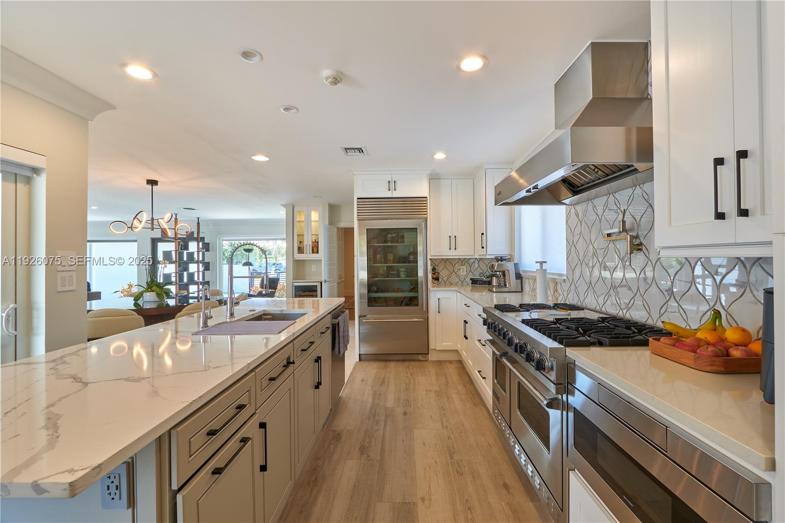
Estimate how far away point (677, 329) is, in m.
1.36
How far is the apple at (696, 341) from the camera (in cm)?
125.1
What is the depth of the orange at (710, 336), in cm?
129.8
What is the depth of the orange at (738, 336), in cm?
127.0
